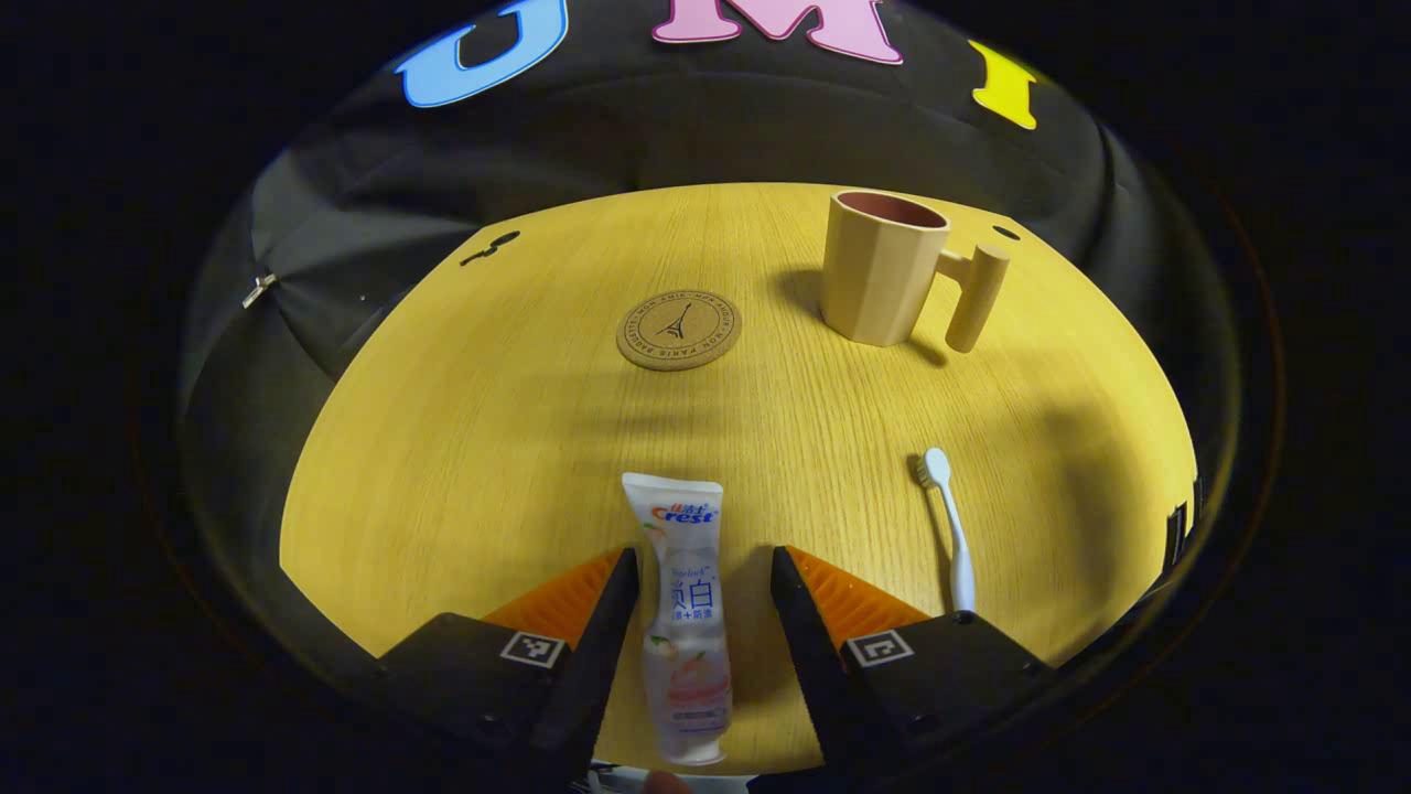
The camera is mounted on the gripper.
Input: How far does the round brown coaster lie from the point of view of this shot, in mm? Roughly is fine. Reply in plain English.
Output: Roughly 247 mm from the viewpoint.
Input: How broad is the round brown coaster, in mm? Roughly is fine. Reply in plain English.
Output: That'd be about 89 mm.
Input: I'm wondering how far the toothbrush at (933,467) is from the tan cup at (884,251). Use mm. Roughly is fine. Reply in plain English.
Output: About 134 mm, straight-line.
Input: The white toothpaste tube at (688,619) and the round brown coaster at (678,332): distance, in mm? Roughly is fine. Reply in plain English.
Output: I get 204 mm.
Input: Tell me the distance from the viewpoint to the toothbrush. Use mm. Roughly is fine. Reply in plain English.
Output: Estimated at 156 mm.
